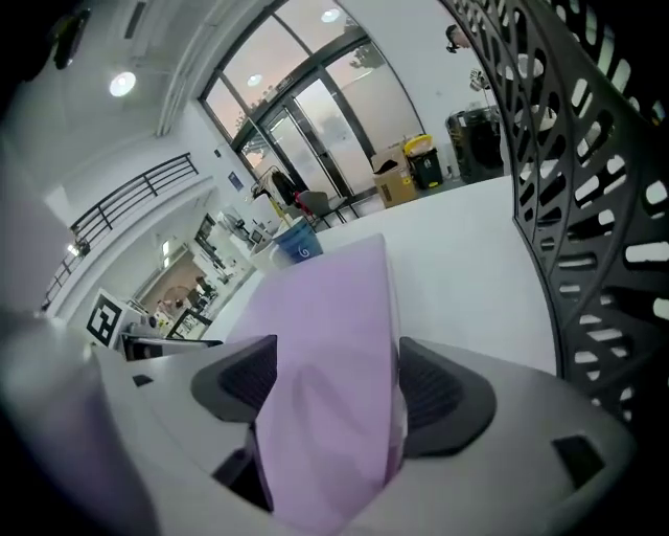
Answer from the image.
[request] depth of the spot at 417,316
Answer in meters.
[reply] Depth: 0.134 m.
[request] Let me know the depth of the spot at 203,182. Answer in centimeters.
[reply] Around 335.8 cm.
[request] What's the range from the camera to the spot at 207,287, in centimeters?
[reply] Somewhere near 430.7 cm.
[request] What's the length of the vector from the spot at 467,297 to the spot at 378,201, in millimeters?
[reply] I get 2835 mm.
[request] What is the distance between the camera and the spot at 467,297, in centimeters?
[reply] Maybe 11.6 cm.
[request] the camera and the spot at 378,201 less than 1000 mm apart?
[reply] No
